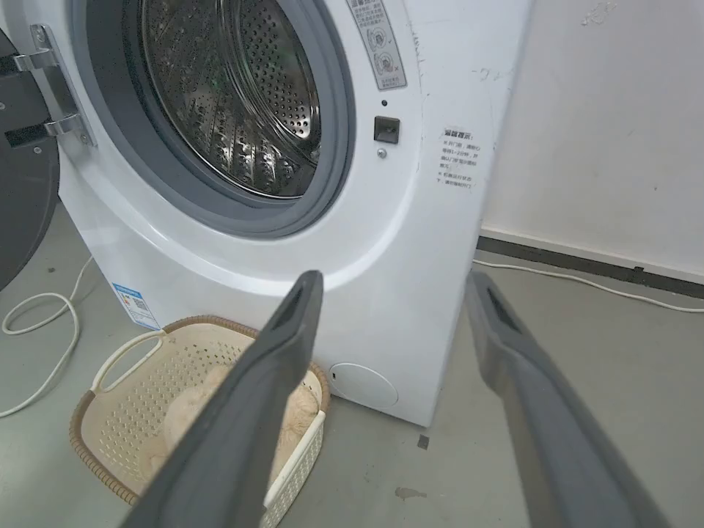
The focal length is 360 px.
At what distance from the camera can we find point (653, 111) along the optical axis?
619mm

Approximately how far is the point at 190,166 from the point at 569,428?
22.32 inches

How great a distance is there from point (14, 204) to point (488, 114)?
1.795 feet

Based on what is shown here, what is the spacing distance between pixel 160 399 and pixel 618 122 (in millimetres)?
969

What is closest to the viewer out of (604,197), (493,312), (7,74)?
(493,312)

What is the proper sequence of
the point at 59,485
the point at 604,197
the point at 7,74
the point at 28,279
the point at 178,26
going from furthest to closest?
the point at 28,279
the point at 604,197
the point at 59,485
the point at 178,26
the point at 7,74

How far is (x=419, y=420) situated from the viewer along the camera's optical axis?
560mm

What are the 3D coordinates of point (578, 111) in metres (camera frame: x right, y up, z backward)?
(0.453, 0.307, -0.675)

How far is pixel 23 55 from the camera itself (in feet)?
1.327

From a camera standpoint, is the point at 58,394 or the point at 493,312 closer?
the point at 493,312

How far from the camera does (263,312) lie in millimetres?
535

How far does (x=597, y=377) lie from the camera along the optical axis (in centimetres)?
64.8

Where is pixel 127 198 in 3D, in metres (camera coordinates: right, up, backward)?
(-0.320, 0.094, -0.534)

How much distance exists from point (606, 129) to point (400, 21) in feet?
2.088

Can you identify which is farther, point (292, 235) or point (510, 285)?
point (510, 285)

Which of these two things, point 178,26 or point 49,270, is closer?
point 178,26

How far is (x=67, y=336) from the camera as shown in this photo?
778mm

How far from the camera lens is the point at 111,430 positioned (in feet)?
1.696

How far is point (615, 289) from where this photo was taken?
2.660 ft

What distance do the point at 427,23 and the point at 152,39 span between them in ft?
1.314

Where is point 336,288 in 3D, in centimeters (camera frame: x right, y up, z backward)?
(-1.8, -3.0, -44.0)

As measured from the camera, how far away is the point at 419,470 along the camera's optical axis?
547 millimetres

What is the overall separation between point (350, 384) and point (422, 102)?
43.7cm
